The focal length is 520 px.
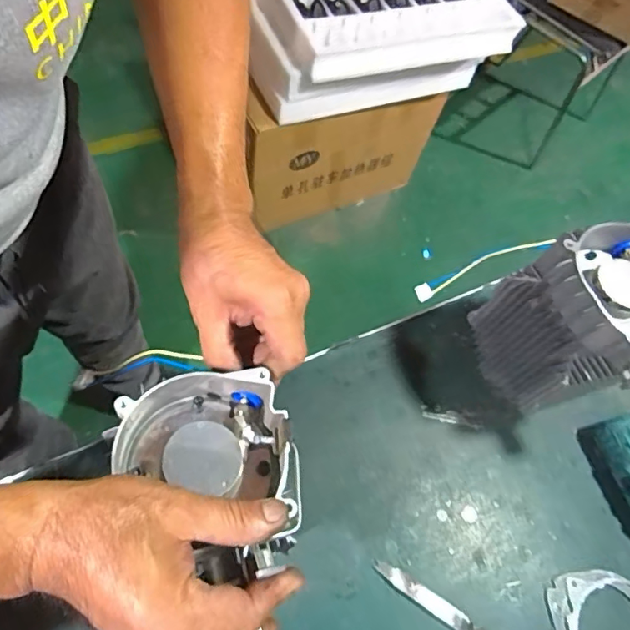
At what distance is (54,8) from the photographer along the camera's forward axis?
0.213m

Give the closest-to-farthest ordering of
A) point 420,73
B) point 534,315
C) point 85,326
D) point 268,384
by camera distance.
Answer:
point 268,384, point 534,315, point 85,326, point 420,73

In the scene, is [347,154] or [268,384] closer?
[268,384]

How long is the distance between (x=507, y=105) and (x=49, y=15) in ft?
6.920

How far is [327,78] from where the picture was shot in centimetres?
107.9

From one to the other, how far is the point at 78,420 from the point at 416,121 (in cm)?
118.3

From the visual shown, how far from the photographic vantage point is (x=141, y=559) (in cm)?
25.1

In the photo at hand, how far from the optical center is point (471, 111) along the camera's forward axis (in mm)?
1994

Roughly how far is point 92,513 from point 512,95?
2.210m

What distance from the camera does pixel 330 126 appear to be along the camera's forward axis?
127.8 centimetres

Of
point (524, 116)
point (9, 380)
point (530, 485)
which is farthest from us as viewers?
point (524, 116)

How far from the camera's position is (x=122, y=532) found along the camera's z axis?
254 mm

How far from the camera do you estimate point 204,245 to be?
1.153 ft

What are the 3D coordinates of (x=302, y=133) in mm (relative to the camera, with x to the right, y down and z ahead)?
(-33, -443, 1242)

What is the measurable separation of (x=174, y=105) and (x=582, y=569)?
1.859 feet

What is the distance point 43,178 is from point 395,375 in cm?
41.9

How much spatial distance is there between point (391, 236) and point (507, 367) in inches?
43.68

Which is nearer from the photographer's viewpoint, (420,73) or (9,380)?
(9,380)

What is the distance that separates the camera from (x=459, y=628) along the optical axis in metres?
0.491

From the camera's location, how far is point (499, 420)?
598 mm

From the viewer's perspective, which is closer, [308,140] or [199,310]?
[199,310]

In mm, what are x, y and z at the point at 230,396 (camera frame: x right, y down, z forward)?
(-63, 60, 381)

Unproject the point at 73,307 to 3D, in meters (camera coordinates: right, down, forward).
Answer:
(-0.342, -0.011, 0.703)
